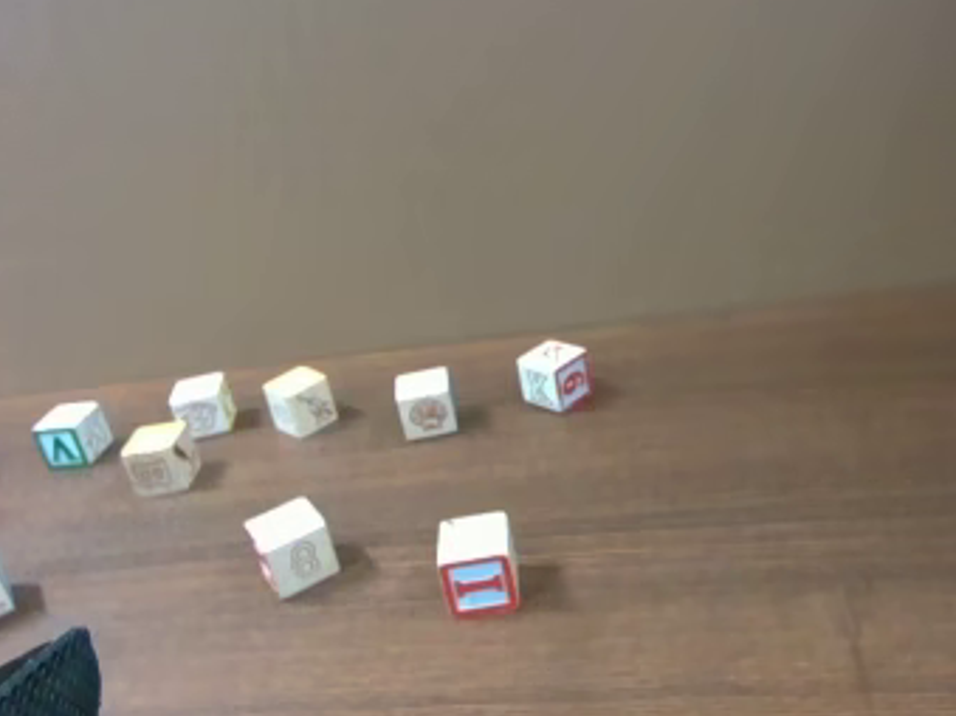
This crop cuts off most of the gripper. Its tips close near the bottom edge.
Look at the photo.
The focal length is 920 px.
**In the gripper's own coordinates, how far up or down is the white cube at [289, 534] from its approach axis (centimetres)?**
17.3 centimetres down

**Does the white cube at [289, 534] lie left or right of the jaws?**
left

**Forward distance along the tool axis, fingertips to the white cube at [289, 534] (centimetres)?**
26.7 centimetres

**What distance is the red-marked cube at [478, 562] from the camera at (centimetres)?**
37.4 centimetres

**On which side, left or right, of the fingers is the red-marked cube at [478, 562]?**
left

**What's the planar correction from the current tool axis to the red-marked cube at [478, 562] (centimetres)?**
2.7 centimetres left, 16.2 centimetres down

